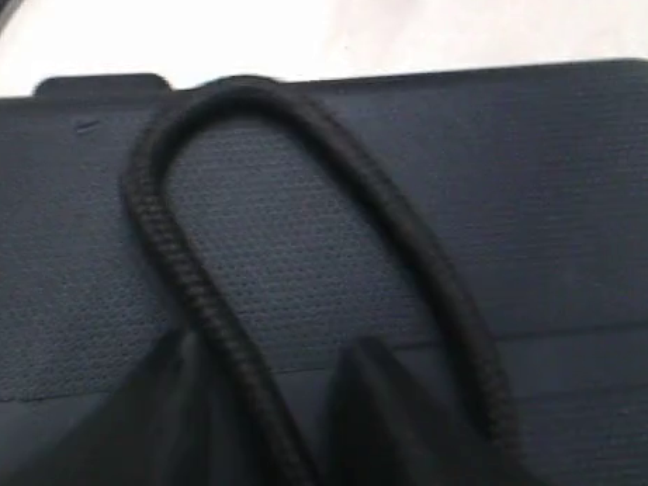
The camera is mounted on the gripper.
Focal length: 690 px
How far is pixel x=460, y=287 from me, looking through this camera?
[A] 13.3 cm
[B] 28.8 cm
[A] 13.3 cm
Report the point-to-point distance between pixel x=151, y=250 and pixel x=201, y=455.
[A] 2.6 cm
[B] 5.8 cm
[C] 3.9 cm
[C] 3.9 cm
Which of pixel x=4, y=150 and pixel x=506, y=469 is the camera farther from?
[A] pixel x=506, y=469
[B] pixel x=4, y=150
[B] pixel x=4, y=150
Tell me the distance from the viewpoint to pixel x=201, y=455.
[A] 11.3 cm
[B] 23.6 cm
[A] 11.3 cm
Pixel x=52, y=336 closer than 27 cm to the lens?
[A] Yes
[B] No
[A] Yes
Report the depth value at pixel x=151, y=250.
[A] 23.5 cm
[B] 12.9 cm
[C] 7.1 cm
[B] 12.9 cm
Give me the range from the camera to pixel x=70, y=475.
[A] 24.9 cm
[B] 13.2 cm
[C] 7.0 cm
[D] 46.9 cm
[C] 7.0 cm
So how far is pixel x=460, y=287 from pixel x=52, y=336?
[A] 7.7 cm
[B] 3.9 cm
[A] 7.7 cm
